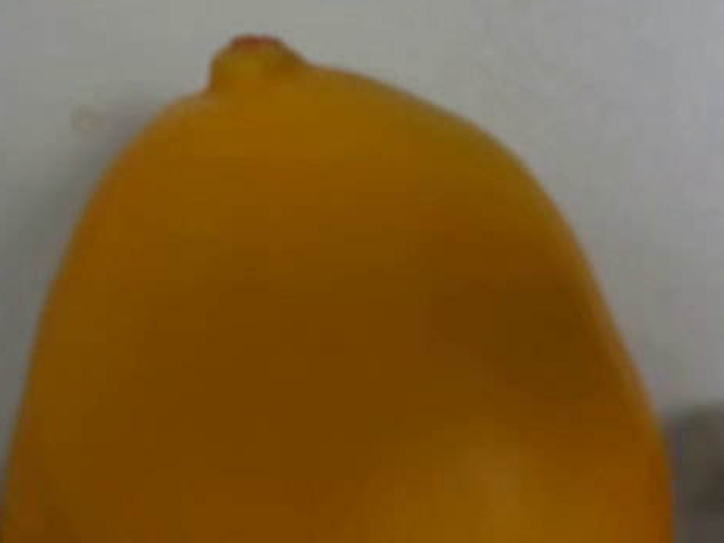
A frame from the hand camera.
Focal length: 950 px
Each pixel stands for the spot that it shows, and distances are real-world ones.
Give an estimate of the distance between the spot at pixel <58, 177> and the spot at pixel <24, 271>.
14 mm

Are the camera and the spot at pixel <24, 271> more than 79 mm apart? Return a boolean.
true

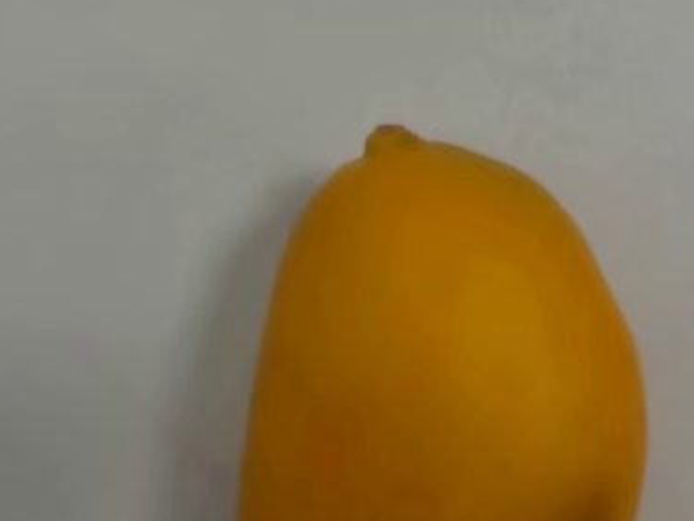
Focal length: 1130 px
Give an estimate of the distance between the spot at pixel <118, 21> and the fruit seen at <443, 473>.
122 mm

Are the camera and the spot at pixel <360, 99> more than 300 mm apart? Return a boolean.
false

